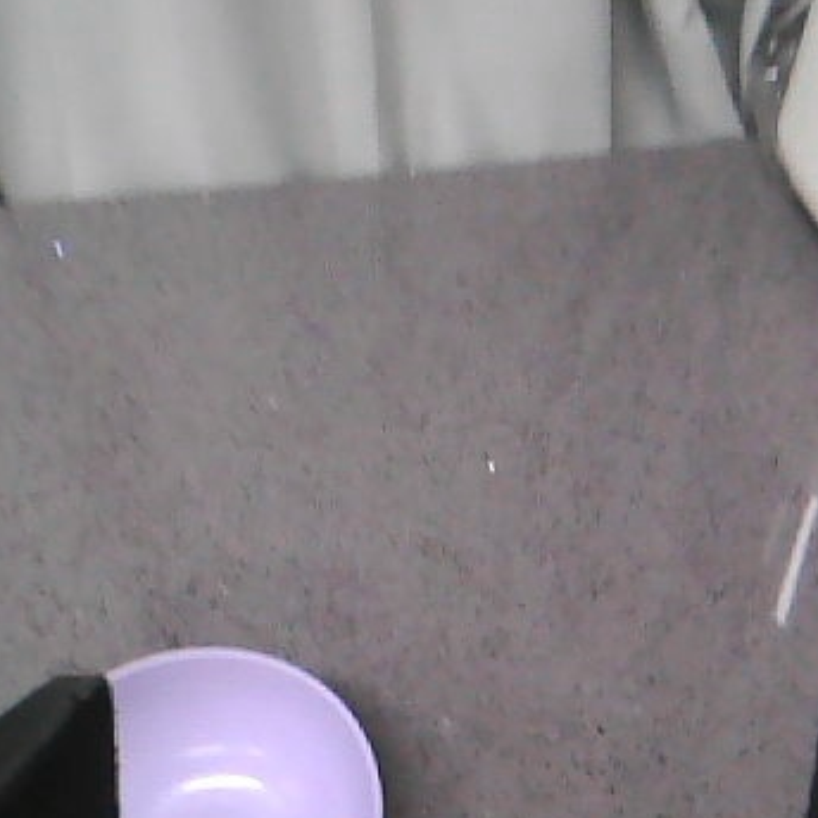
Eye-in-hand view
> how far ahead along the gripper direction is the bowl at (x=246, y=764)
11.4 in
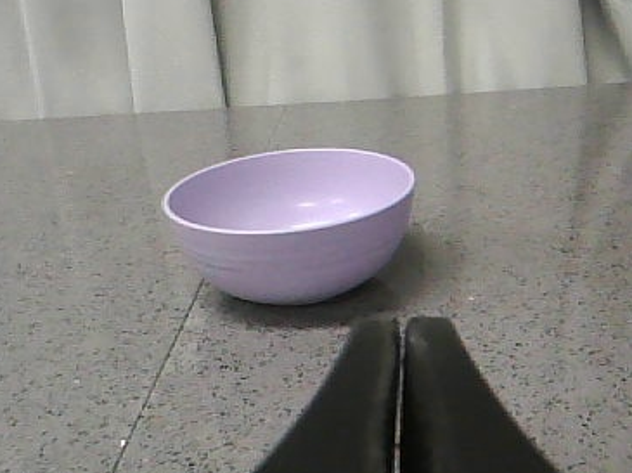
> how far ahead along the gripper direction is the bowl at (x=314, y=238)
10.4 in
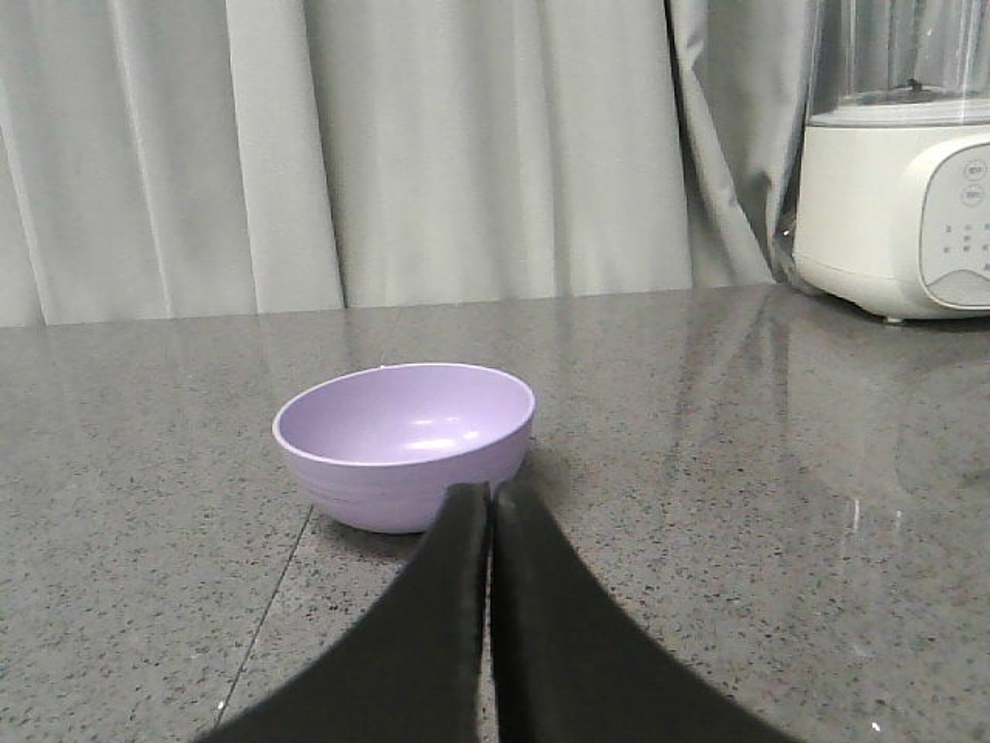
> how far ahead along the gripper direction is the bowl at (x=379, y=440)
11.6 in
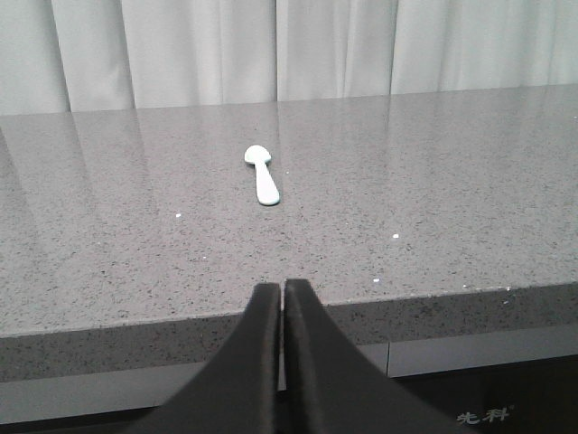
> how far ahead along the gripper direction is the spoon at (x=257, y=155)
16.9 in
